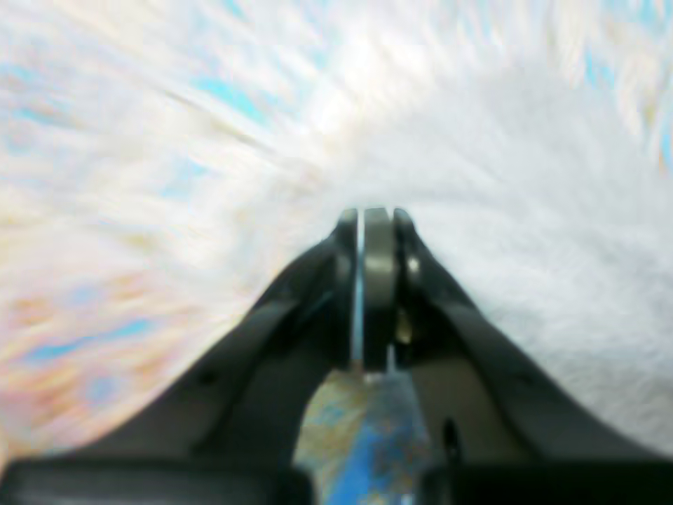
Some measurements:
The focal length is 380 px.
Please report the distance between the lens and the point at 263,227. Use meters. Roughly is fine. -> Roughly 0.20 m
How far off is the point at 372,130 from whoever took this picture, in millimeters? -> Roughly 206 mm
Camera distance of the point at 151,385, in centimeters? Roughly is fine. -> Roughly 19 cm
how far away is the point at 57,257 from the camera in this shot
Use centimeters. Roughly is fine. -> Roughly 20 cm
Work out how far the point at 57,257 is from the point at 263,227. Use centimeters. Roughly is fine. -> Roughly 10 cm
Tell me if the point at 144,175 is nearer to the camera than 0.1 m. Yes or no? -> No
